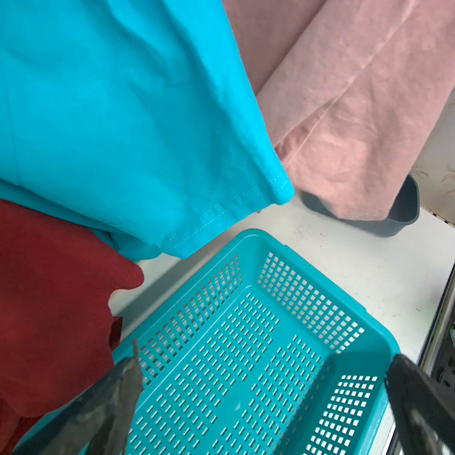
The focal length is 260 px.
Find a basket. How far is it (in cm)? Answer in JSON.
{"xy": [267, 356], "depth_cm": 39.0}
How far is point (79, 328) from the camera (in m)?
0.208
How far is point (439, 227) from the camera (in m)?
0.592
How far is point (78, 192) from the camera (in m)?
0.133
